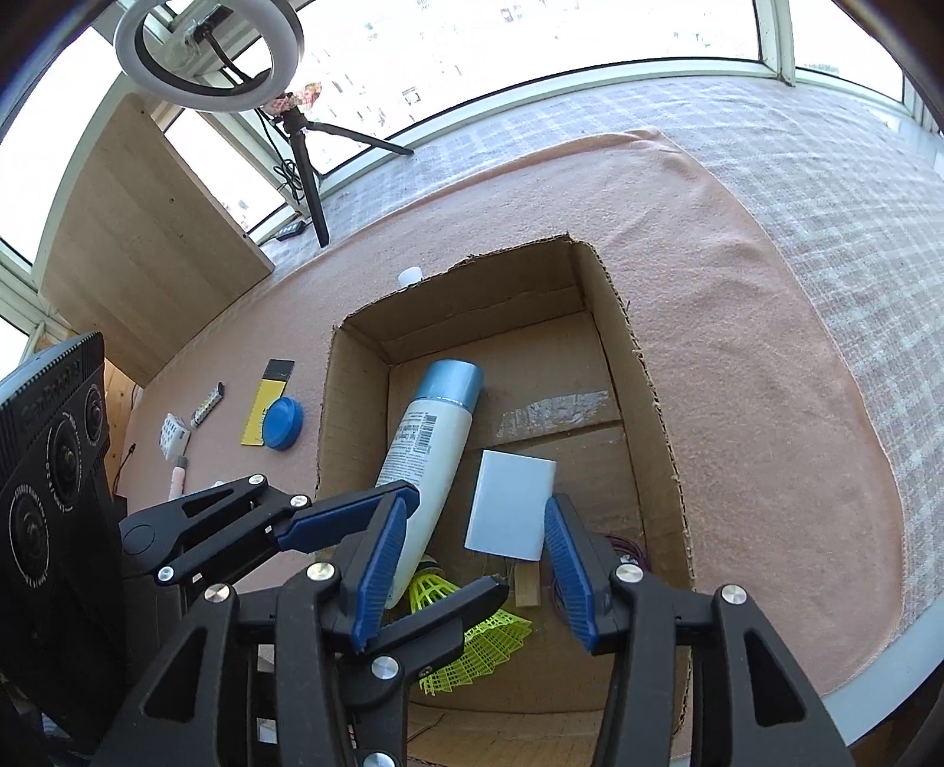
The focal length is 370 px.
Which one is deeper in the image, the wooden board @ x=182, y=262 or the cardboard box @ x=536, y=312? the wooden board
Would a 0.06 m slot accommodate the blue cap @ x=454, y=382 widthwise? yes
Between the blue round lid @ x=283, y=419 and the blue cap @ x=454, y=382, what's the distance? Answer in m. 0.183 m
